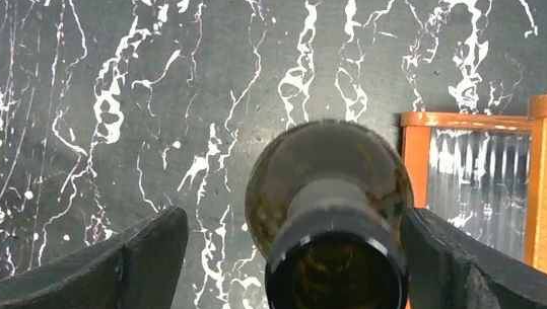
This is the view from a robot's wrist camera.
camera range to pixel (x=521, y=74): 14 inches
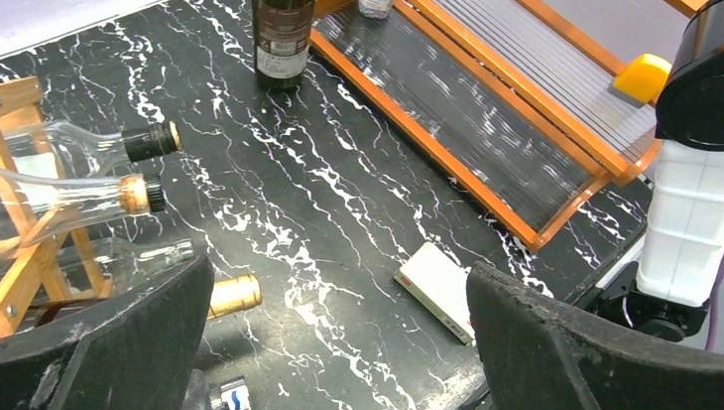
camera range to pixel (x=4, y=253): 10 inches
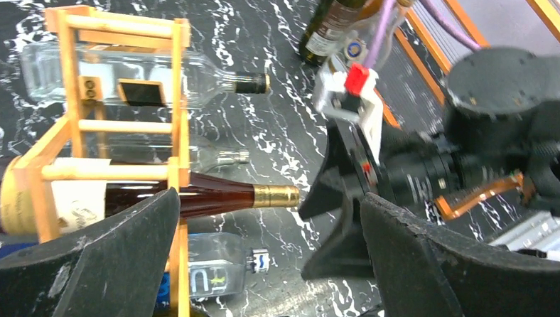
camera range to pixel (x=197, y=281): 15 inches
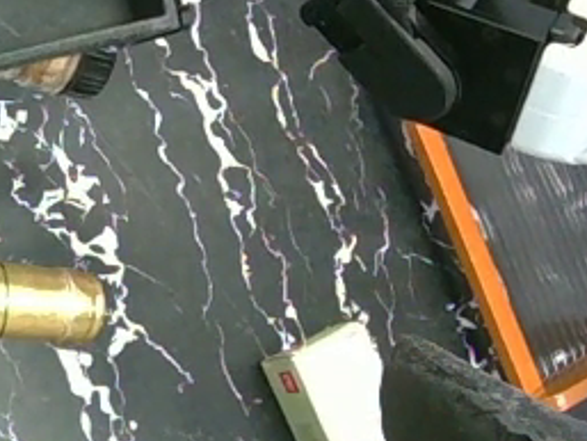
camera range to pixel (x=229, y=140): 23 inches
